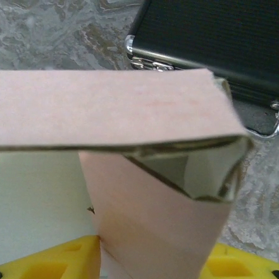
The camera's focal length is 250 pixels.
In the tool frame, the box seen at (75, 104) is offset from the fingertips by 1.5 centimetres left, 5.7 centimetres up and 1.3 centimetres back.
